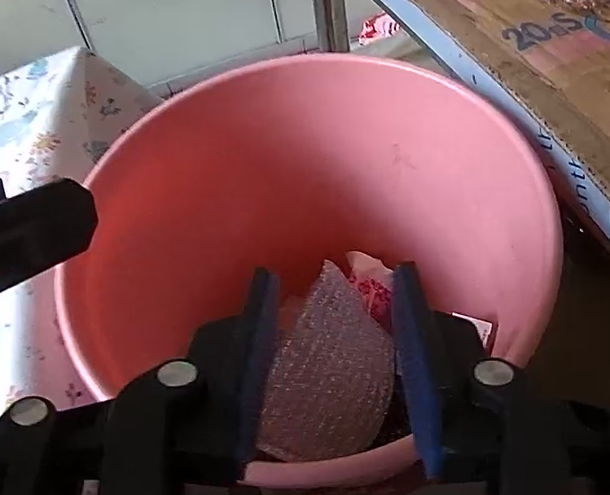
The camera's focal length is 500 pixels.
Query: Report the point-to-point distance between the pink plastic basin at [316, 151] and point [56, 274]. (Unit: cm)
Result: 17.4
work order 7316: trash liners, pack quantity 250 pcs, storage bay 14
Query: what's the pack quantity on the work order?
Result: the pack quantity is 250 pcs.
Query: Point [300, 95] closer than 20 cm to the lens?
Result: Nope.
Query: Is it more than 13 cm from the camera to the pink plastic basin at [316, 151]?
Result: Yep.
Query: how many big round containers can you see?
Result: just one
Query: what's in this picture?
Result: a black gripper is reaching over a pink plastic tub with a greyish textured item and a few other bits at the bottom.
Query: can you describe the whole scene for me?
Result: a large pink tub sits in the middle, with a grey textured item and some pink-and-white material near the bottom. black gripper fingers with bluish inner sides reach in from the lower edge. there's a floral-patterned cloth on the left and a brown cardboard surface with some printing at the upper right.
